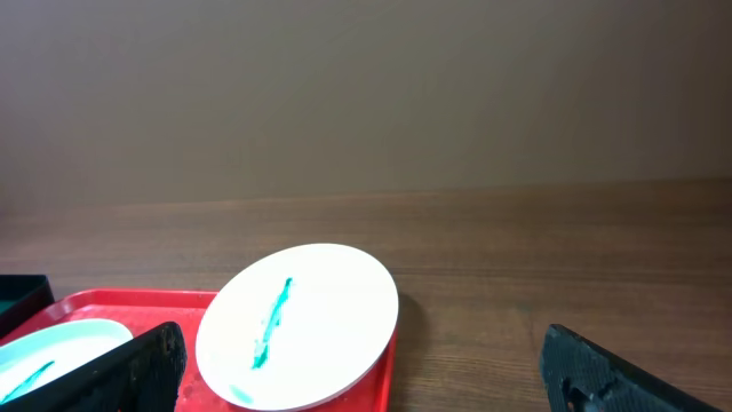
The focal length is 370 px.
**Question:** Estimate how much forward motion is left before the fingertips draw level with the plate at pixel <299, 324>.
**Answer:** Roughly 0.198 meters.

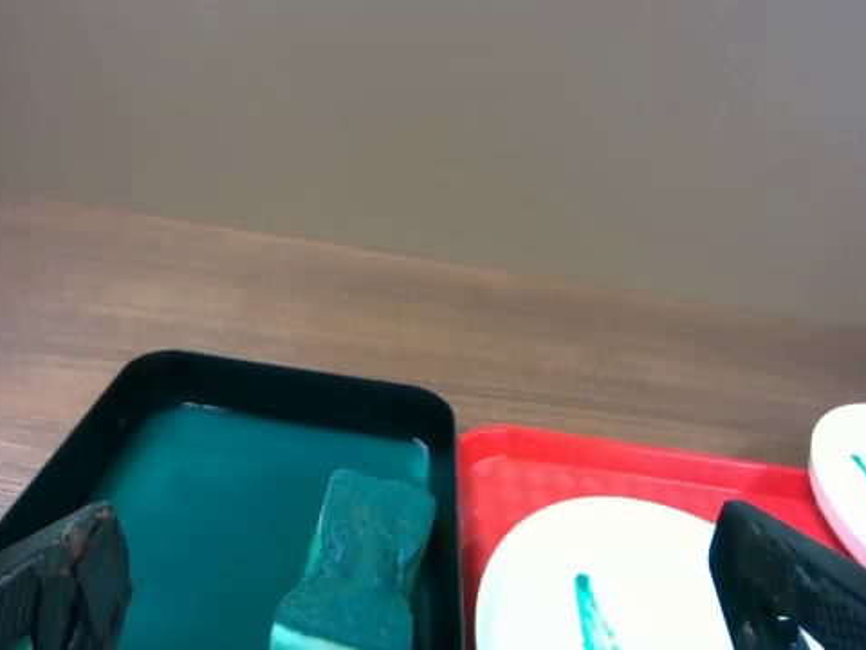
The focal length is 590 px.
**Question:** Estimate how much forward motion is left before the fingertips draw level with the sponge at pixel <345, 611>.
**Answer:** Roughly 0.087 meters.

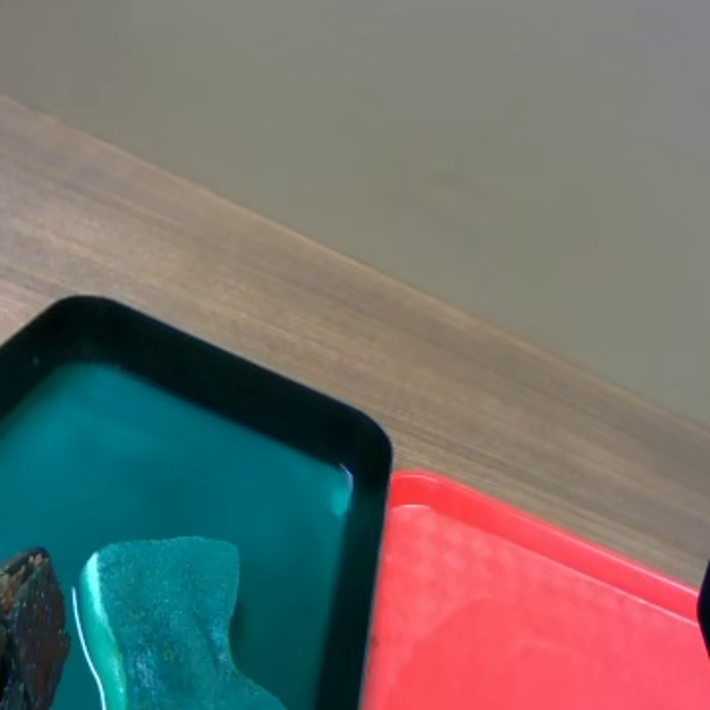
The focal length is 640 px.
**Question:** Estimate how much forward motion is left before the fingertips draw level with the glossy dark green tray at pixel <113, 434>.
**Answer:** Roughly 0.193 meters.

